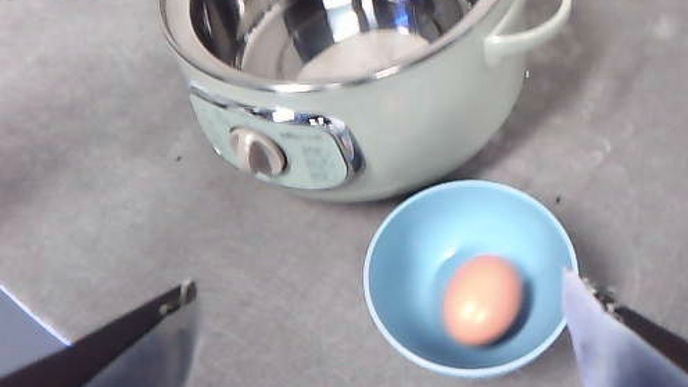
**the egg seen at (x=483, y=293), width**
The width of the egg seen at (x=483, y=293) is 4.7 cm.

